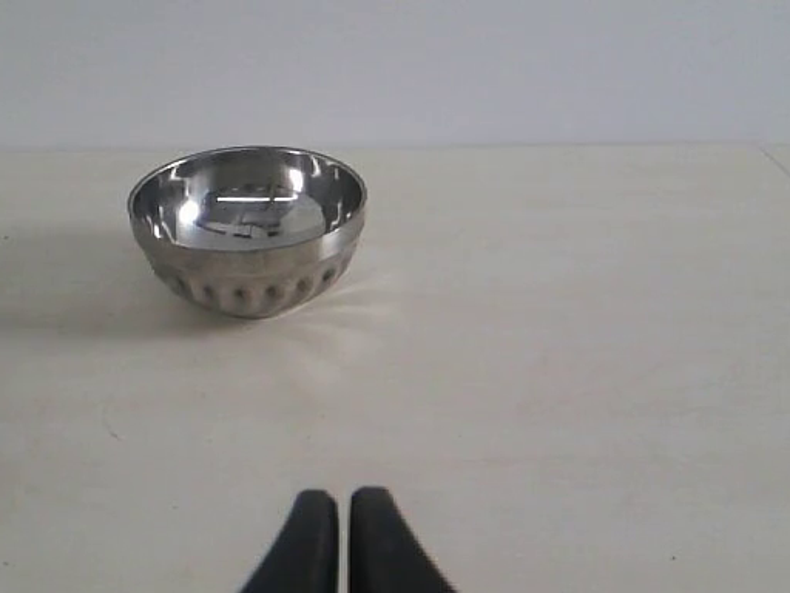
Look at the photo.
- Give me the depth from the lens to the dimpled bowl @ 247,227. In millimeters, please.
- 465 mm
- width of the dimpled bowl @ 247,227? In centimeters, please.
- 12.5 cm
